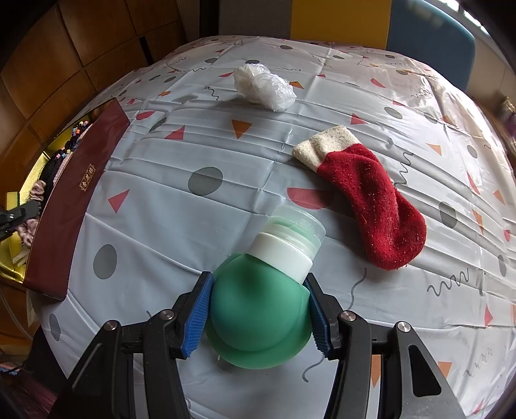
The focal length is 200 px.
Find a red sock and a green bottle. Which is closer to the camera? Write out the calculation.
Red sock: pixel (393, 228), depth ≈ 12.0 cm
Green bottle: pixel (258, 325), depth ≈ 8.4 cm
Depths: 8.4 < 12.0
Closer to the camera: green bottle
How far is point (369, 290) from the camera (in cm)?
11.6
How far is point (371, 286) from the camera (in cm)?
11.7
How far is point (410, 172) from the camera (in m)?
0.15
